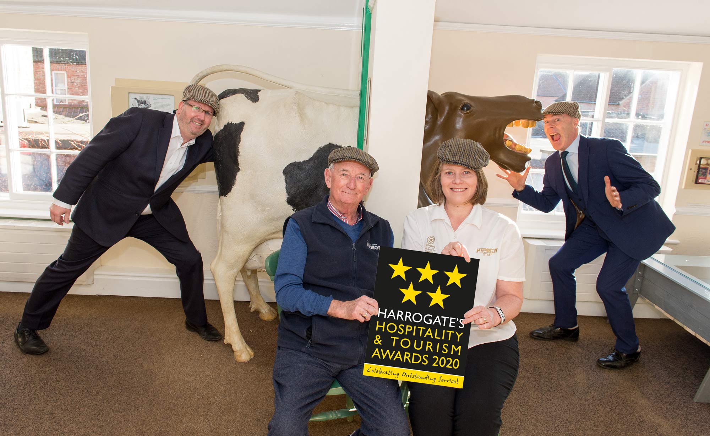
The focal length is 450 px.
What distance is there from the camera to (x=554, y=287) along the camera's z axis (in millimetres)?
2994

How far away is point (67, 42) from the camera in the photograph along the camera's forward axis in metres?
3.26

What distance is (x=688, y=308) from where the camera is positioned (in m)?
2.64

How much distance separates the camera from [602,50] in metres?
3.32

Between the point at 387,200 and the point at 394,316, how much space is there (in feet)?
2.51

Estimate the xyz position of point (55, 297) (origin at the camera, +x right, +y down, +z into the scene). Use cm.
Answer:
(-166, 44, 248)

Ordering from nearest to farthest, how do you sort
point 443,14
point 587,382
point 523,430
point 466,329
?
1. point 466,329
2. point 523,430
3. point 587,382
4. point 443,14

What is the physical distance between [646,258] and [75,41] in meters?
4.16

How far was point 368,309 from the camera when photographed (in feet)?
4.55

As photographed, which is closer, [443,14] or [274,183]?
[274,183]

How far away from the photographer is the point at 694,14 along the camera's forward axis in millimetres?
2914

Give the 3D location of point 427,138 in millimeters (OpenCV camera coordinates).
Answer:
(385, -423, 2385)

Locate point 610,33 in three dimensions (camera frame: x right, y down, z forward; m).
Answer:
(1.87, -1.35, 3.28)

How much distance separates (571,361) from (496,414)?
161 cm

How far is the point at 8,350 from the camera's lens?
8.29 ft

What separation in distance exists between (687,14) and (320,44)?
2.42 metres

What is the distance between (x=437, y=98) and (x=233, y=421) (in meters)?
1.87

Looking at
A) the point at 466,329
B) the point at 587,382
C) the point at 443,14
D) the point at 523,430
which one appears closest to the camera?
the point at 466,329

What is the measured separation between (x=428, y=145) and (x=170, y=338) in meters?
1.97

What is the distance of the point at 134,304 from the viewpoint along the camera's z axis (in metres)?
3.26

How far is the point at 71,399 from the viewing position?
216cm

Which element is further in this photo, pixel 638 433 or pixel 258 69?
pixel 258 69

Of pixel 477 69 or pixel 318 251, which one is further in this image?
pixel 477 69
